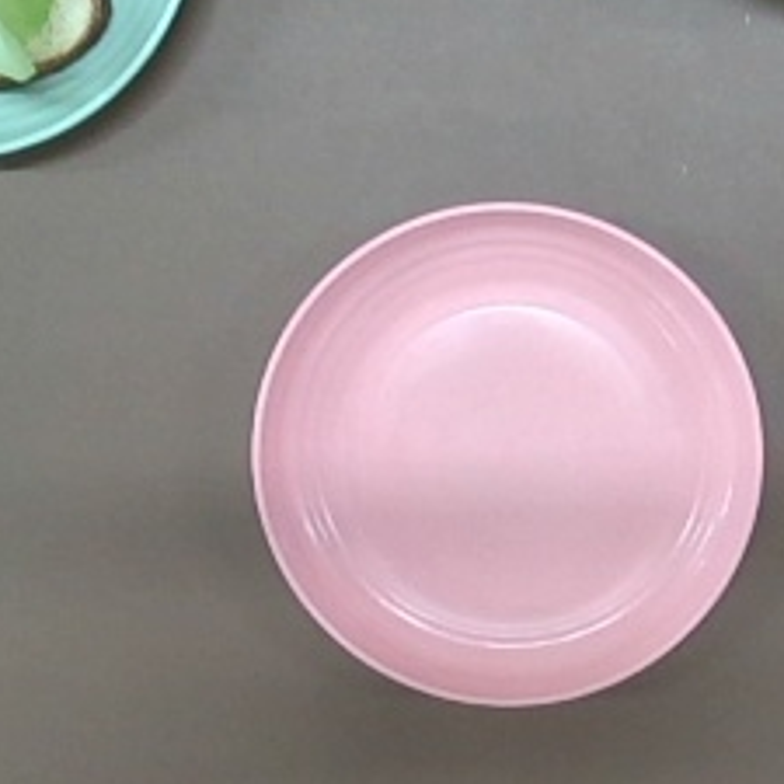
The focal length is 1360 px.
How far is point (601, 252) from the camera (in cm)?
51.8
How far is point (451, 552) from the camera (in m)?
0.549
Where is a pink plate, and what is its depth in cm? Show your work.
Pixel: (510, 451)
Edge pixels: (252, 454), (761, 454)
Apparent span = 761 - 252 = 509 px
Real span ~ 19.7 cm
Depth = focal length * real span / apparent span = 1360 * 19.7 / 509 = 52.6 cm
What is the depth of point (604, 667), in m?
0.540
